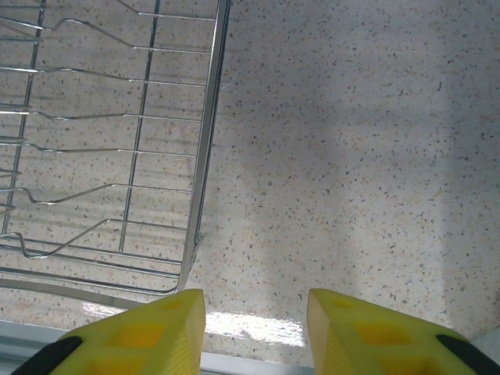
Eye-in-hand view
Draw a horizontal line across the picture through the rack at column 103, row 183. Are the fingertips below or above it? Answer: below
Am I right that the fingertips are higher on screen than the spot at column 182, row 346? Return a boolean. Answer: true
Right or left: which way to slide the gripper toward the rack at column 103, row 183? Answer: left
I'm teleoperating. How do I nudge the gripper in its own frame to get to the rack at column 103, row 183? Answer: left by 5.6 inches, down by 1.9 inches, forward by 7.5 inches
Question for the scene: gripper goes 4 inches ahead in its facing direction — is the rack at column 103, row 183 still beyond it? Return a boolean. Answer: true
